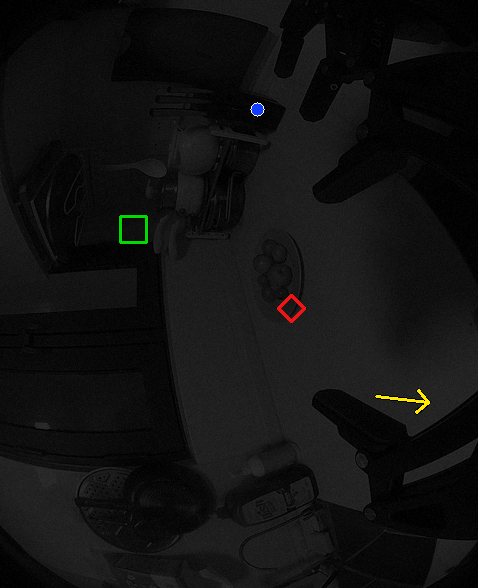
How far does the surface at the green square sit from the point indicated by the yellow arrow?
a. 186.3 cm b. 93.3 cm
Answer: b
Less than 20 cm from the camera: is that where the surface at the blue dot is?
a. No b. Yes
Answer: a
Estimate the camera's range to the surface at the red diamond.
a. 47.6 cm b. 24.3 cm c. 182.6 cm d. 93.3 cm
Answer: a
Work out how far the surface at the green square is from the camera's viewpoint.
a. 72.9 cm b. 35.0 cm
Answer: a
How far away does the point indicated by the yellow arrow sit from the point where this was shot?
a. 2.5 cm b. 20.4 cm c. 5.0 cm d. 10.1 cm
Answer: b
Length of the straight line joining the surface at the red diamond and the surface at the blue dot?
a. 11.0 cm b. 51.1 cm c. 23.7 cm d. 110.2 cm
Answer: b
